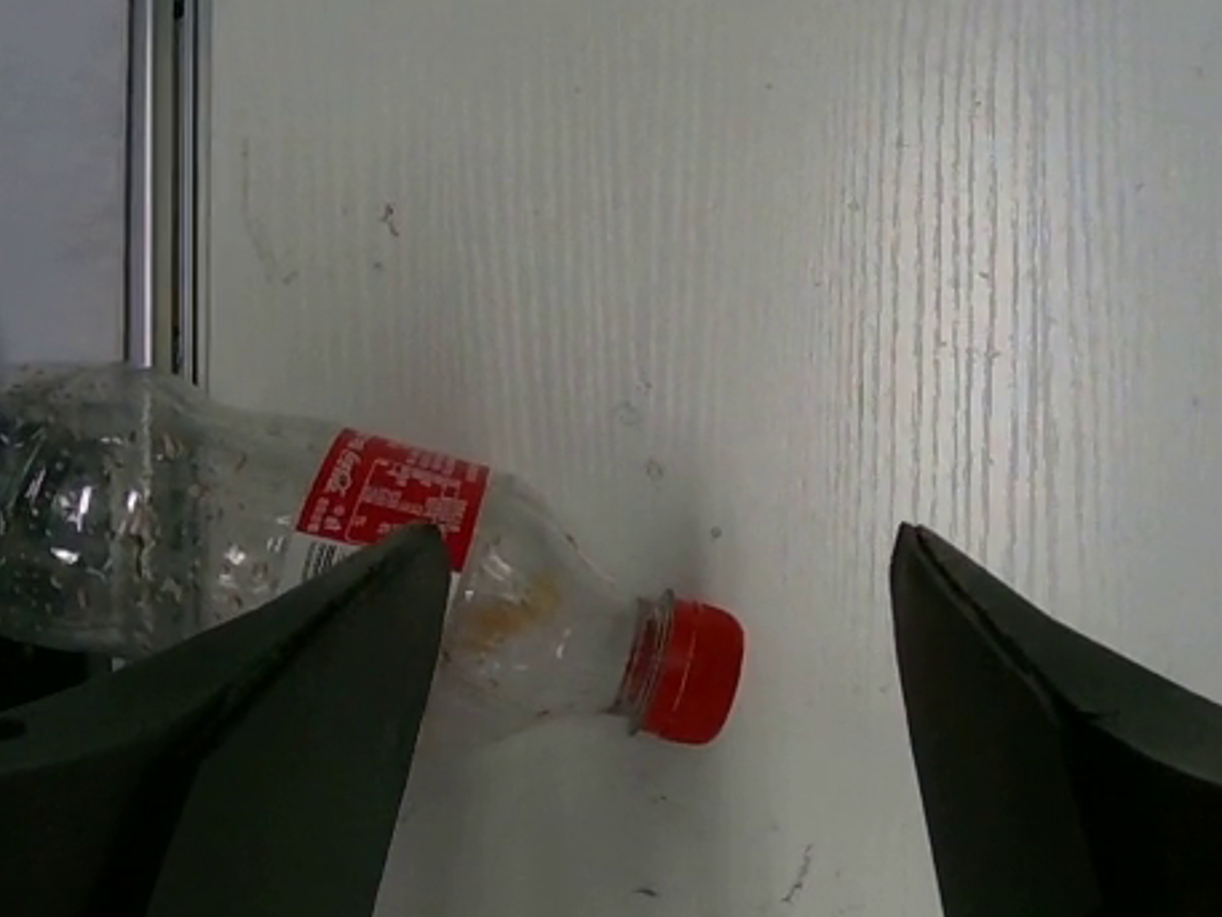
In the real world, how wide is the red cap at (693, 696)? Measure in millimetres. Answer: I'd say 17 millimetres.
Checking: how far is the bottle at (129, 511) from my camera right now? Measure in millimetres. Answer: That's 196 millimetres.
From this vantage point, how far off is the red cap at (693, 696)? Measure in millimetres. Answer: Somewhere near 218 millimetres.
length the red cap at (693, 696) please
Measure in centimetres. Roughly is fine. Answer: Probably 3 centimetres.
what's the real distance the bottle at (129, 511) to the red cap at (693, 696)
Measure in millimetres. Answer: About 115 millimetres.
